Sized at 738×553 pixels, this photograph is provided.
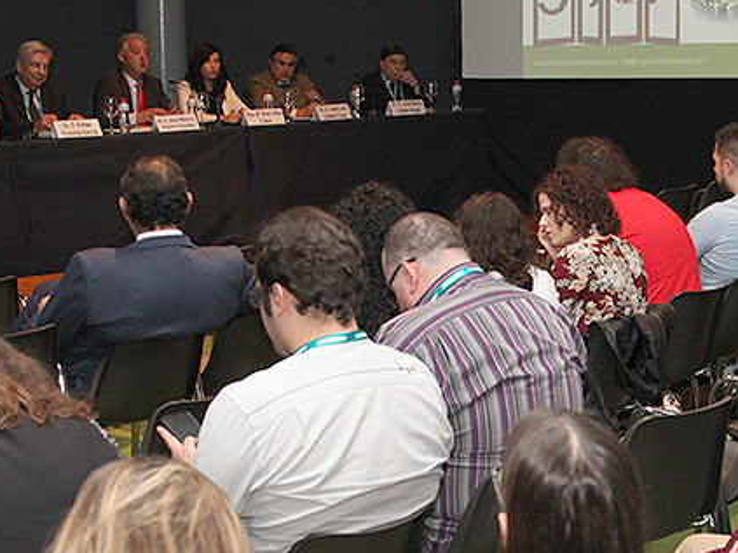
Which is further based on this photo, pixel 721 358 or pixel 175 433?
pixel 721 358

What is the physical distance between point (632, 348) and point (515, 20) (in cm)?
652

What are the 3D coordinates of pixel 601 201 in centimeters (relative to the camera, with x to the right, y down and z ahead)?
(75, -24, 429)

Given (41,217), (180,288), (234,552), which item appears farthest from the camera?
(41,217)

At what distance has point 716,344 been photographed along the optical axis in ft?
15.9

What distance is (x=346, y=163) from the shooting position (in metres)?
8.76

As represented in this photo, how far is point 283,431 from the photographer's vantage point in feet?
8.10

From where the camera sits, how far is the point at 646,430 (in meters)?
3.06

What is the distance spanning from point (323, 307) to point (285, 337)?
12 centimetres

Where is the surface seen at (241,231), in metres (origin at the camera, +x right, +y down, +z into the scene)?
(-0.76, -0.28, 8.43)

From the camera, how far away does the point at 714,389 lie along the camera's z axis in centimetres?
486

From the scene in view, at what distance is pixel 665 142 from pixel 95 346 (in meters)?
7.73

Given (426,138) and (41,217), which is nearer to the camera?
(41,217)

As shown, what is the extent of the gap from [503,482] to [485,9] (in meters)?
8.74

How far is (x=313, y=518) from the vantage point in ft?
8.31

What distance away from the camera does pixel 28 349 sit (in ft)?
13.2

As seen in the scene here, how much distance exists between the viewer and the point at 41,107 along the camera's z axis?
26.2 ft

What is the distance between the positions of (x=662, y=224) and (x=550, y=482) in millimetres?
3192

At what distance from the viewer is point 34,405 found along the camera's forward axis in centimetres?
248

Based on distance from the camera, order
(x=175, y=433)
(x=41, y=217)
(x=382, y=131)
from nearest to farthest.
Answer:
1. (x=175, y=433)
2. (x=41, y=217)
3. (x=382, y=131)

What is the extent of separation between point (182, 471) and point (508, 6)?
881 centimetres

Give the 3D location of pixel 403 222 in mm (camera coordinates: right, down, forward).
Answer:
(87, -131, 3290)
